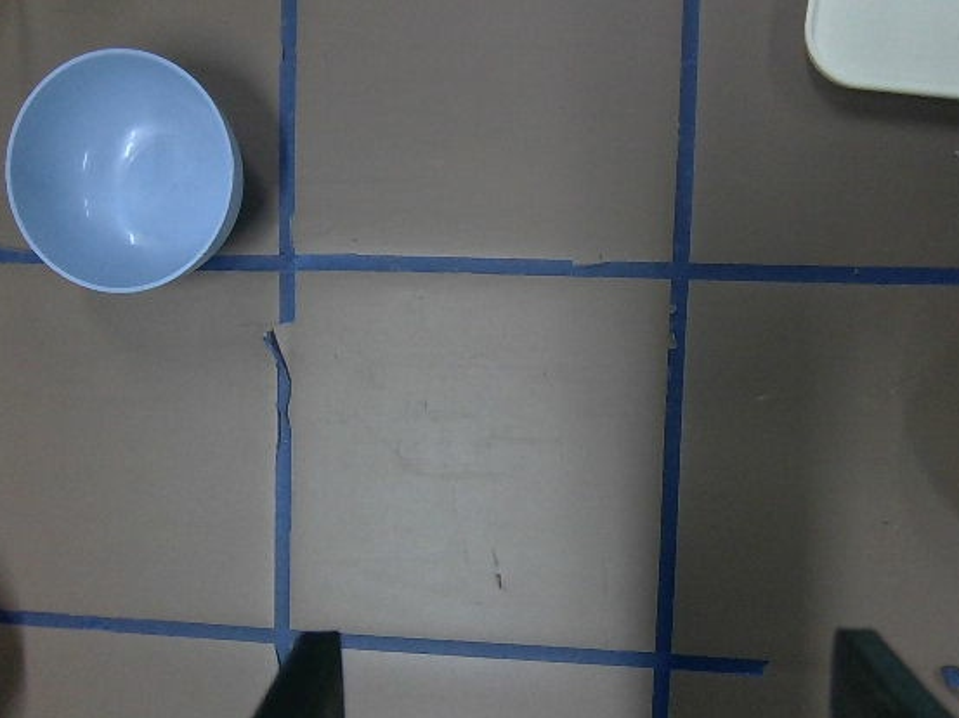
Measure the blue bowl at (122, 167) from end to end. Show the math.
Real span ≈ 13.0 cm
Opposite edges: (25, 235), (216, 108)
Span in the image = sqrt((216 - 25)^2 + (235 - 108)^2) = 229 px
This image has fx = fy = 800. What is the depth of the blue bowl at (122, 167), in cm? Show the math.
Distance from the camera = focal length * real span / span in the image = 800 * 13.0 / 229 = 45.4 cm
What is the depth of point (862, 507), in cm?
47.7
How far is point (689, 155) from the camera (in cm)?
47.2
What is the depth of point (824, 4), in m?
0.458
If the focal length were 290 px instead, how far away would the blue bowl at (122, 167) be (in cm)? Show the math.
Distance from the camera = focal length * real span / span in the image = 290 * 13.0 / 229 = 16.5 cm
